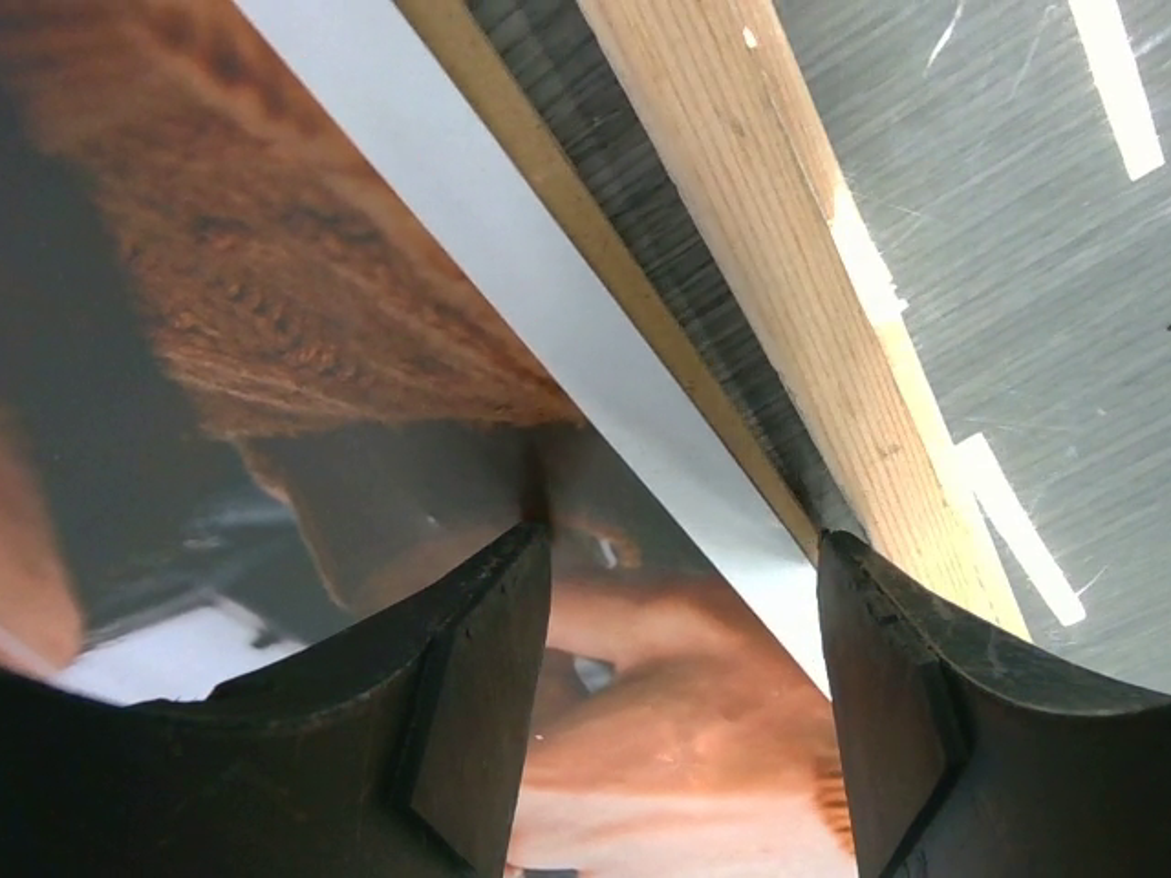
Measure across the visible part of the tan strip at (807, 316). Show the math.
Physical size ≈ 2.2 cm
Opposite edges: (762, 340), (886, 274)
Size in the image = sqrt((886 - 762)^2 + (340 - 274)^2) = 140 px
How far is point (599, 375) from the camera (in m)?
0.132
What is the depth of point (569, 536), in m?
0.153
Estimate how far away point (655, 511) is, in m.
0.150
